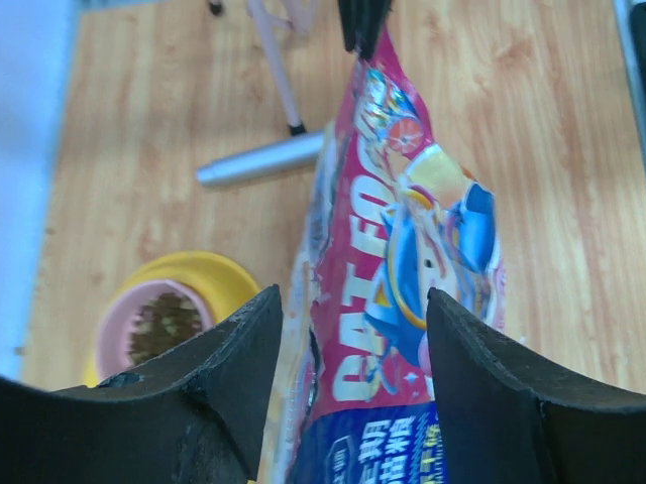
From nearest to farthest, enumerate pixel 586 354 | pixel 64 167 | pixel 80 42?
1. pixel 586 354
2. pixel 64 167
3. pixel 80 42

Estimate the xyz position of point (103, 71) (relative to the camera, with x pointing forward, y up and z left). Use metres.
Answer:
(0.626, 0.236, 0.301)

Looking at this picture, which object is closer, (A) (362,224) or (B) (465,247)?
(A) (362,224)

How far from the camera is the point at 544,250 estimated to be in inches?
16.63

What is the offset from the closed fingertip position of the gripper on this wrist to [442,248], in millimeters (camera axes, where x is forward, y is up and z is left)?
(111, 15, -62)

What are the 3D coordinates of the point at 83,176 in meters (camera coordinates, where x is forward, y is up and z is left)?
(0.588, 0.084, 0.308)

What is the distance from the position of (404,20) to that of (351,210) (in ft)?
1.42

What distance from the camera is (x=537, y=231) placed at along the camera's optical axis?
1.406 feet

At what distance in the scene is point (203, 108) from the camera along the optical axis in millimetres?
569

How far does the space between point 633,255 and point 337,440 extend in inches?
14.56

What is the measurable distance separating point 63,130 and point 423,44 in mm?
489

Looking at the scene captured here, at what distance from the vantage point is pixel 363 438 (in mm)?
204

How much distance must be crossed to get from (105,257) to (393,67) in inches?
17.77

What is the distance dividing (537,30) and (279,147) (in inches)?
12.86

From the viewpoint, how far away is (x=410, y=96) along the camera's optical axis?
23.7 cm

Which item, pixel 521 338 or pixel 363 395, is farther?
pixel 521 338

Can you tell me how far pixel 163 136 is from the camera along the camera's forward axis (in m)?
0.57

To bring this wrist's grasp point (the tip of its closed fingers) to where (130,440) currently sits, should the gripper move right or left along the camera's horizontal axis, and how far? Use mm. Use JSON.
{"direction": "left", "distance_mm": 33}

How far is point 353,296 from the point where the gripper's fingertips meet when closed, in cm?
4.1

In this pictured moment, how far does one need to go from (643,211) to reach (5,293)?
28.66 inches

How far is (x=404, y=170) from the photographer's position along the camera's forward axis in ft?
0.79

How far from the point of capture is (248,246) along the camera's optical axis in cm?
50.4

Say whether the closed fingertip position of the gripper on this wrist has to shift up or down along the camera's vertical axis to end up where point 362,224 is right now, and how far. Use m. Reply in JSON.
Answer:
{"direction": "up", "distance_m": 0.027}

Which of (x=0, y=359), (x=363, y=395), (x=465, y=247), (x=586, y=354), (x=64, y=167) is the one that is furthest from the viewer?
(x=64, y=167)

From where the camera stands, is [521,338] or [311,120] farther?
[311,120]

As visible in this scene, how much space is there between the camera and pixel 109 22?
25.47 inches

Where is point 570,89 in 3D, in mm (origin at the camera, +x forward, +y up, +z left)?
(456, 168, -272)
